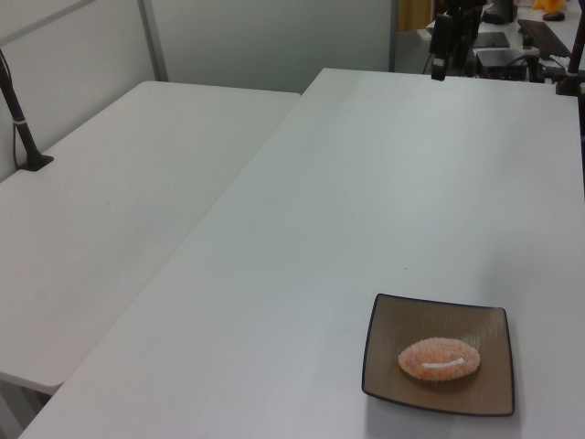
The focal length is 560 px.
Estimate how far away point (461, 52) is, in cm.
97.1
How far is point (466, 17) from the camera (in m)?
0.900
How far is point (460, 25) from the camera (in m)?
0.887
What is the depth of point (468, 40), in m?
0.948
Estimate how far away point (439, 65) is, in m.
0.900
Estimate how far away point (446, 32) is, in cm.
85.7
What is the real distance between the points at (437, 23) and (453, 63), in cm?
14.2
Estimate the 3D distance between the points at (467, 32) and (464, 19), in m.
0.057
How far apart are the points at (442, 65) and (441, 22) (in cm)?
7.0
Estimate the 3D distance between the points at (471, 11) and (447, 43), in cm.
9.2
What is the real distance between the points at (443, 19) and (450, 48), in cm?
4.9
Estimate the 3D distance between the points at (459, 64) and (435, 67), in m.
0.101
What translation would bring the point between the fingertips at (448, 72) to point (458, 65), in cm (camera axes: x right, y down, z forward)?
2.6, -2.0, 2.8
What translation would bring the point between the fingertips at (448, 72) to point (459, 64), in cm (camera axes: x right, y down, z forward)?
2.7, -2.2, 2.7
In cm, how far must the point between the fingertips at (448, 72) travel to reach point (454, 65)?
4.4
